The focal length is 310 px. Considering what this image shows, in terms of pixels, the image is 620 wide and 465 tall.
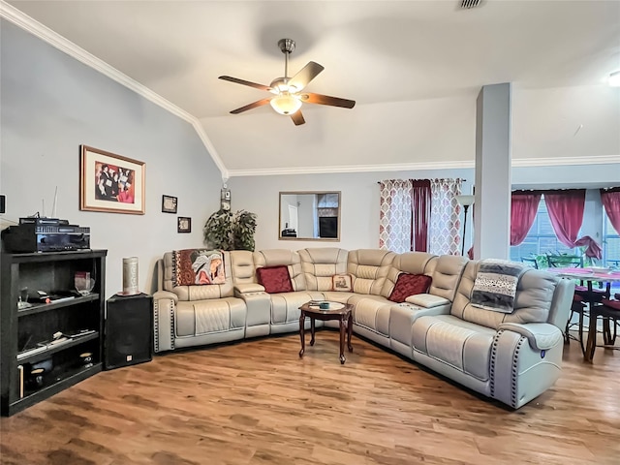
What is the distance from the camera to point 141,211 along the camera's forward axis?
386 cm

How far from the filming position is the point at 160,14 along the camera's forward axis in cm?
246

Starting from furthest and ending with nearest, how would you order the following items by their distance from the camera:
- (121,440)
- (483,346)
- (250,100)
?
(250,100)
(483,346)
(121,440)

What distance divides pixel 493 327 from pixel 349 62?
9.61 ft

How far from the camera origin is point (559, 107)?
4047 mm

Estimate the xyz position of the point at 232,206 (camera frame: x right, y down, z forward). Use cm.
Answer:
(-149, -49, 595)

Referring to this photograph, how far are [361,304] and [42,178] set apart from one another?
356 centimetres

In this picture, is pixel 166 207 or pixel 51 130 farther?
pixel 166 207

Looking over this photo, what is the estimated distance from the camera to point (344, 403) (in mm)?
2439

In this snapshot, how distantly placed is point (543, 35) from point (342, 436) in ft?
11.8

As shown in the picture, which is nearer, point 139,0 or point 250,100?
point 139,0

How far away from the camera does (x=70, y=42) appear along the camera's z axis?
2865mm

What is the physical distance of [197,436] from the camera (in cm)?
205

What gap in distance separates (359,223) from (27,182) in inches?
171

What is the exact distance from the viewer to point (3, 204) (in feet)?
8.02

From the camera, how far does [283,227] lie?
577 cm

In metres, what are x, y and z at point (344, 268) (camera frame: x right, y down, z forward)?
(0.55, 0.58, 4.95)

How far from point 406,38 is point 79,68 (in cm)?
313

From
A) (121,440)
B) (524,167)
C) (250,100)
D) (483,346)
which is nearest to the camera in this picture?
(121,440)

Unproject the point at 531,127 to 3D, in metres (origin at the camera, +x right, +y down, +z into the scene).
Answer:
(3.10, -1.47, 4.37)

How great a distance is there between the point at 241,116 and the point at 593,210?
590 cm

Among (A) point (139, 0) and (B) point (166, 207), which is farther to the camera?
(B) point (166, 207)

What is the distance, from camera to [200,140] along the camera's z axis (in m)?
5.07
